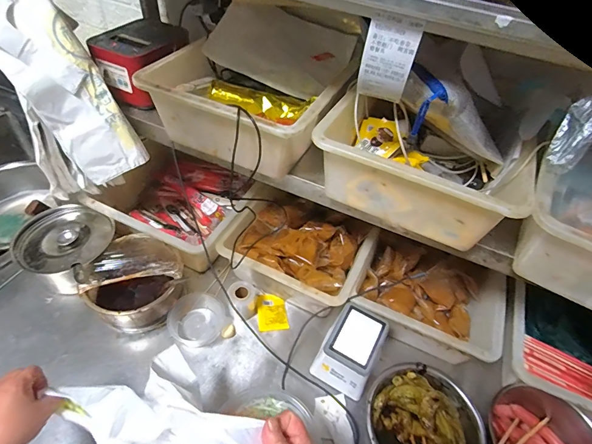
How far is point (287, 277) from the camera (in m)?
0.691
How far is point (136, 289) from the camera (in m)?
0.635
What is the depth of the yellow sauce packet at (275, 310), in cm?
72.6
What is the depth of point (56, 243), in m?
0.690
